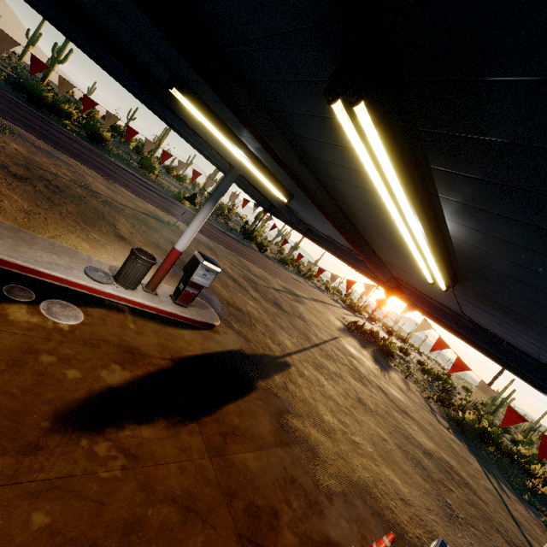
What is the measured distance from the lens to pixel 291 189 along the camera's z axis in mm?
5473

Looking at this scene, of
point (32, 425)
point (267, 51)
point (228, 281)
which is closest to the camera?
point (267, 51)

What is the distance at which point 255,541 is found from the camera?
3.62m

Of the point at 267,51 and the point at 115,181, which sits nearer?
the point at 267,51

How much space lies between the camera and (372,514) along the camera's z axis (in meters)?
5.78

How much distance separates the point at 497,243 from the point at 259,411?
5747 millimetres

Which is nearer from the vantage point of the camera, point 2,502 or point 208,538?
point 2,502

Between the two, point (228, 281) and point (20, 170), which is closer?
point (20, 170)

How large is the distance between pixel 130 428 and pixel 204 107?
4.83m

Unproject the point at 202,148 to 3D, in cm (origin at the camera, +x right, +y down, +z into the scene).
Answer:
(-219, -385, 841)

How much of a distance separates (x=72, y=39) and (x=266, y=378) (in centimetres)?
929

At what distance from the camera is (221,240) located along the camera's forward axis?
2239cm

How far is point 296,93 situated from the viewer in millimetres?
2156

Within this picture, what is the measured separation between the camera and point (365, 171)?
2533 mm

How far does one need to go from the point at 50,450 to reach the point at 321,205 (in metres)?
4.40

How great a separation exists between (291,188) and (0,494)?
5478 mm

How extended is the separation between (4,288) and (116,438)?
3.13 m

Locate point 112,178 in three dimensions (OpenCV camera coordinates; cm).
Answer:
(-906, -536, 1538)

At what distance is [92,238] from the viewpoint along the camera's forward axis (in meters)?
8.09

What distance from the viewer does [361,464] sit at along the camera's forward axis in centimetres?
727

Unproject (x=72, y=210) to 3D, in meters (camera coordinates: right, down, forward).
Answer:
(-6.36, -1.98, 8.64)

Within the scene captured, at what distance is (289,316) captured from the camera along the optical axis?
16234 mm

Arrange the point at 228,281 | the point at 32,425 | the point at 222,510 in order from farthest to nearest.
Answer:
the point at 228,281 > the point at 222,510 > the point at 32,425
